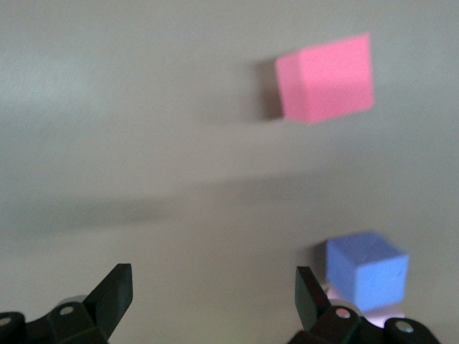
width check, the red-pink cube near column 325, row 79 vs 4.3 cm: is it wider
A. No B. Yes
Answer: B. Yes
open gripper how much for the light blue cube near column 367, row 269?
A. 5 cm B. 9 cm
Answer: B. 9 cm
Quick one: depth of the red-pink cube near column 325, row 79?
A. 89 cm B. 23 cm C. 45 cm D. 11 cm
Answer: B. 23 cm
